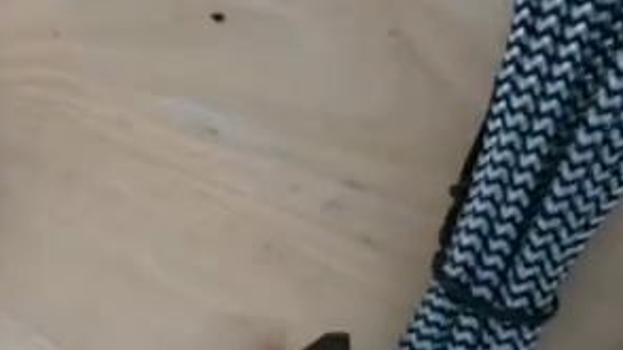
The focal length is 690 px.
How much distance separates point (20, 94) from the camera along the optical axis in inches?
4.74

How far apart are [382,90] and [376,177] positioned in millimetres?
12

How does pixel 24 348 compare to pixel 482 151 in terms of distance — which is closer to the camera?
pixel 482 151

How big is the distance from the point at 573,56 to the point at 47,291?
96mm

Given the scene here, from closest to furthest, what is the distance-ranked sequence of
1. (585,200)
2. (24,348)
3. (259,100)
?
(585,200), (259,100), (24,348)

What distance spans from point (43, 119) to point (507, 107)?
0.246 feet

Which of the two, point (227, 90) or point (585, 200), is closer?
point (585, 200)

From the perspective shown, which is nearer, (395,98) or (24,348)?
(395,98)

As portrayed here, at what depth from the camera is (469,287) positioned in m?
0.090

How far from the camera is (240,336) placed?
112mm

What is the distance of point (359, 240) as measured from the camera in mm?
100

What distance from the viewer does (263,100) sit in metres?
0.102

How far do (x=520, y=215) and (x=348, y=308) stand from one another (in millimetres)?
31

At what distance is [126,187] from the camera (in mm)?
115

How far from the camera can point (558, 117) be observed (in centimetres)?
8.2

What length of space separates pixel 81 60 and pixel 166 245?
31mm

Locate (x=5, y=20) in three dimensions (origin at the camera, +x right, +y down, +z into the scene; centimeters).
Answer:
(-4.6, -2.3, 11.8)

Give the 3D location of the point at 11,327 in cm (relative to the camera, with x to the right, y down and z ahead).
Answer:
(-5.3, 2.8, 13.2)

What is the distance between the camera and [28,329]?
0.429 ft

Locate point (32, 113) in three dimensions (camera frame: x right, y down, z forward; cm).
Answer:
(-4.4, -0.9, 12.0)

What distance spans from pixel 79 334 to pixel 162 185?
0.034 meters

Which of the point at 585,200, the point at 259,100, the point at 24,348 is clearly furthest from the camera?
the point at 24,348

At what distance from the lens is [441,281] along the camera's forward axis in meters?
0.091
